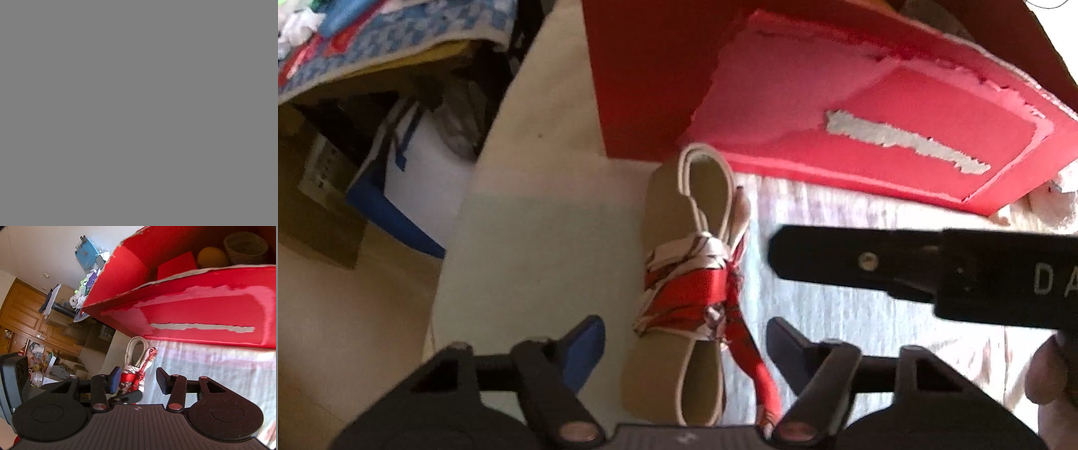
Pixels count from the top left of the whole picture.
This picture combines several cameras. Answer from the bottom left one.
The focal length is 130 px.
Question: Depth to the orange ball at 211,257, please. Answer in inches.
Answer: 5.8 inches.

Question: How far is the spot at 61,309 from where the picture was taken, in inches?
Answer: 32.1 inches.

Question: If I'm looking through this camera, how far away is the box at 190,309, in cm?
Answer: 9.6 centimeters.

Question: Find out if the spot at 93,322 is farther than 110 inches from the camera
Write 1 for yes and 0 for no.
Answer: 0

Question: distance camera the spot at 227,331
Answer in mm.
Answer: 105 millimeters.

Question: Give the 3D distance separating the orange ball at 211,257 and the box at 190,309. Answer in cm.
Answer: 13.5 centimeters.

